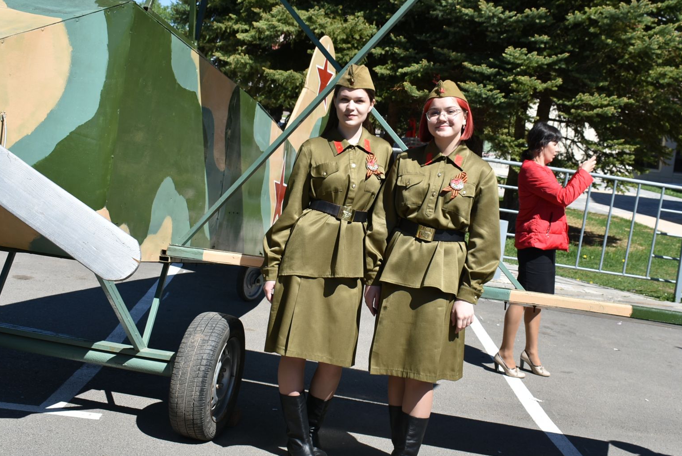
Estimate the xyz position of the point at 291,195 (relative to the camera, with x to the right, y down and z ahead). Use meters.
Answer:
(-0.23, -0.15, 3.25)

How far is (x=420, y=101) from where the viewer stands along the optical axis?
41.2 ft

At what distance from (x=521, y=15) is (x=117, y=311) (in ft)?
29.9

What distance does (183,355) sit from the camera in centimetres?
329

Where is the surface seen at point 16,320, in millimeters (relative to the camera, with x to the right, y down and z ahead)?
(-2489, 710, 5348)

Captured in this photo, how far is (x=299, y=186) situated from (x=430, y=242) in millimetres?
675

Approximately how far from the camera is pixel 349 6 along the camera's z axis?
13.1 m

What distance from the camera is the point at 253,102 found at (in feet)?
16.3

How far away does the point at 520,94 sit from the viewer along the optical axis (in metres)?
10.7

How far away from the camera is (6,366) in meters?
4.39

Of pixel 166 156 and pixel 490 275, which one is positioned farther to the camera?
pixel 166 156

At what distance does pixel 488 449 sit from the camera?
3.84m

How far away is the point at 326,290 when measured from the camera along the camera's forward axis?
319 centimetres

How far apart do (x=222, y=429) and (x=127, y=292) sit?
3.62 meters

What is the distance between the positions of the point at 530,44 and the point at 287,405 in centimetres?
930

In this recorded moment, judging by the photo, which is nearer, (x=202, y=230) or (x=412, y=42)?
(x=202, y=230)

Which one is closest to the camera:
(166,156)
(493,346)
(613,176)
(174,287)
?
(166,156)

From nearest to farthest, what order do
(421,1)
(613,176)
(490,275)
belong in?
(490,275) < (613,176) < (421,1)

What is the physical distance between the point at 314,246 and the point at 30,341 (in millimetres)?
1611

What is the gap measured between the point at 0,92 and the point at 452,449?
2.89m

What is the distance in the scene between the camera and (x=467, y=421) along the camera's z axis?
4244 millimetres

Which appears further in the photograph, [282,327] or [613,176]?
[613,176]

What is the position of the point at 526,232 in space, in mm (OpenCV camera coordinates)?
(1351, 34, 4939)
